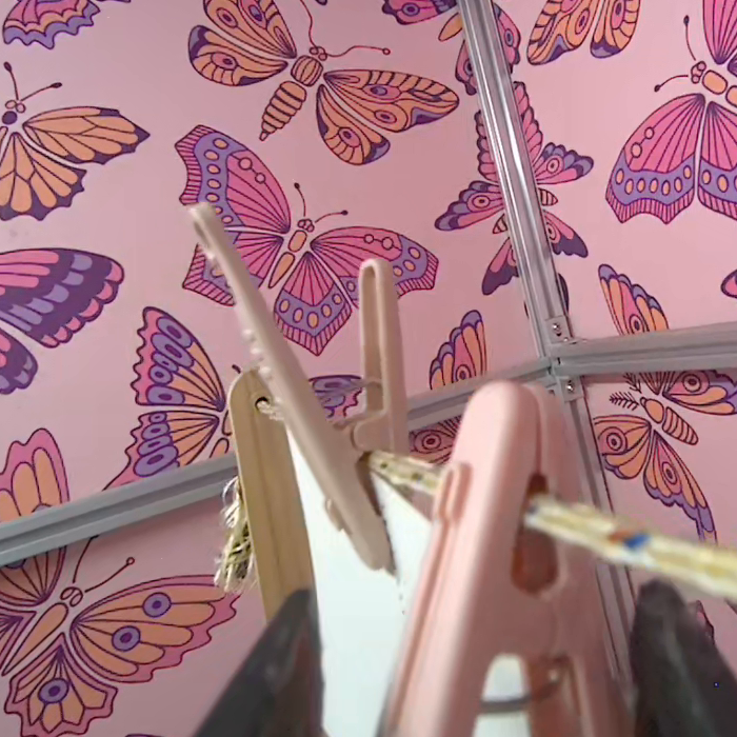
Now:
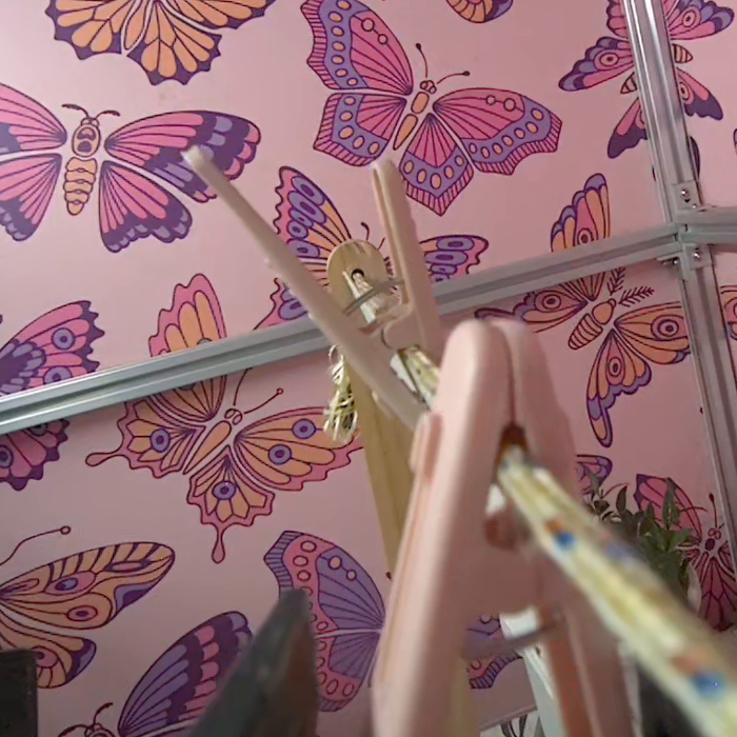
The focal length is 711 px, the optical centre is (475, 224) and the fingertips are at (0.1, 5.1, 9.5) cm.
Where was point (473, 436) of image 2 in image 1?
[506, 476]
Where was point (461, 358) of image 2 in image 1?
[489, 407]
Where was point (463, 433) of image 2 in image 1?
[496, 473]
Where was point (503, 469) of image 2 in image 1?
[532, 512]
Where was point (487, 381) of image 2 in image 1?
[519, 426]
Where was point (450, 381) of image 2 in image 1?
[477, 428]
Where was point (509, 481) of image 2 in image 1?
[542, 519]
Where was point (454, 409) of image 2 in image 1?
[484, 451]
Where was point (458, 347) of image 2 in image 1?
[484, 399]
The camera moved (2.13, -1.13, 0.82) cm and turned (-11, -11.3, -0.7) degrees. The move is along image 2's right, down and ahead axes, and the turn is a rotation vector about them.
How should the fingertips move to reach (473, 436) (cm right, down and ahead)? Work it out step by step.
Same point in image 1: (506, 476)
Lens distortion: small
Corrected for the turn = (506, 476) rotated by (11, 11.3, 0.7) degrees = (643, 336)
Parallax in x = 643 - 473 = 170 px
Pixels from centre = 643 - 475 = 168 px
Depth = (focal length · move right - pixels from centre · move ahead) / parallax = (711 · 2.13 - 168 · 0.82) / 170 = (1514.43 - 137.76) / 170 = 1376.67 / 170 = 8.1 cm
Right of the camera ≈ 0.0 cm
Down from the camera ≈ 2.2 cm
From the fingertips = (right, down, depth) - fingertips = (0.0, 2.2, 8.1) - (0.1, 5.1, 9.5) = (-0.1, -2.9, -1.4) cm
Would the fingertips close on that exact spot? no
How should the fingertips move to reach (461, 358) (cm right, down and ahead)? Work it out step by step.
Same point in image 1: (489, 407)
Lens distortion: small
Corrected for the turn = (489, 407) rotated by (11, 11.3, 0.7) degrees = (628, 270)
Parallax in x = 628 - 461 = 167 px
Pixels from centre = 628 - 475 = 153 px
Depth = (focal length · move right - pixels from centre · move ahead) / parallax = (711 · 2.13 - 153 · 0.82) / 167 = (1514.43 - 125.46) / 167 = 1388.97 / 167 = 8.3 cm
Right of the camera = (x - centre x) · depth / focal length = (461 - 475) · 8.3 / 711 = -0.2 cm
Down from the camera = (y - centre y) · depth / focal length = (358 - 224) · 8.3 / 711 = 1.6 cm
From the fingertips = (right, down, depth) - fingertips = (-0.2, 1.6, 8.3) - (0.1, 5.1, 9.5) = (-0.3, -3.5, -1.2) cm
Would the fingertips close on that exact spot? no
